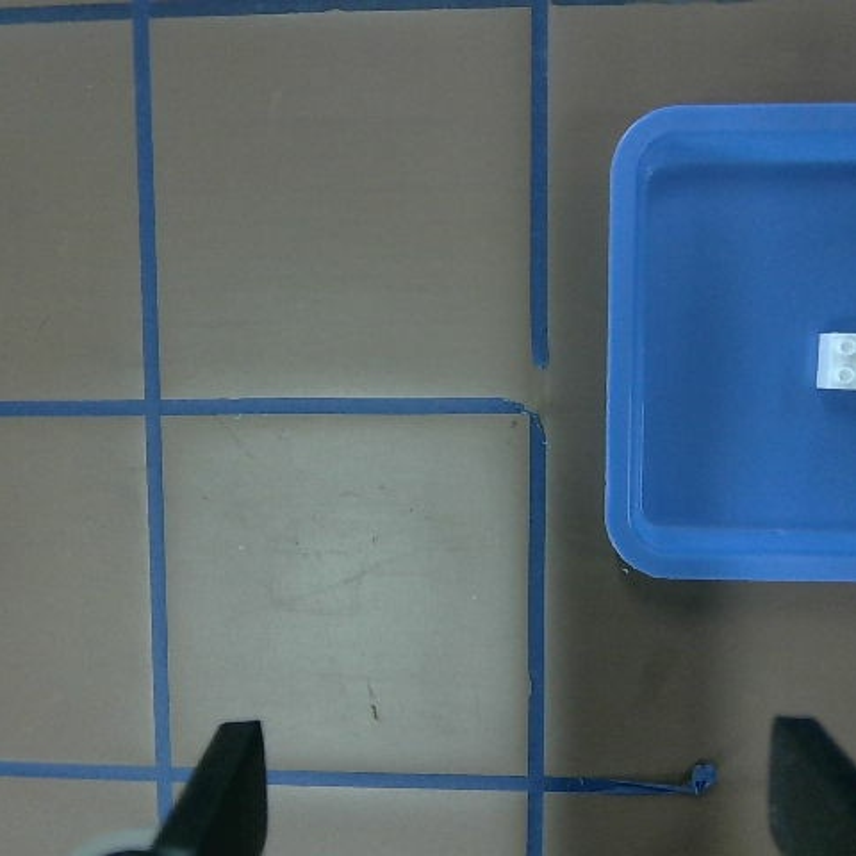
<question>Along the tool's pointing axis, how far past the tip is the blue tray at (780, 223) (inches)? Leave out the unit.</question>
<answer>13.7</answer>
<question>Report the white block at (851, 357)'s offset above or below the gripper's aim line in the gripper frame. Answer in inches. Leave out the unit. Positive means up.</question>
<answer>2.5</answer>
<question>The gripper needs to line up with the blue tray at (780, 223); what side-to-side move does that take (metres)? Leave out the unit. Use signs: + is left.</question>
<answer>-0.175</answer>
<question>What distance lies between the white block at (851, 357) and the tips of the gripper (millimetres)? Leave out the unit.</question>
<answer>391</answer>
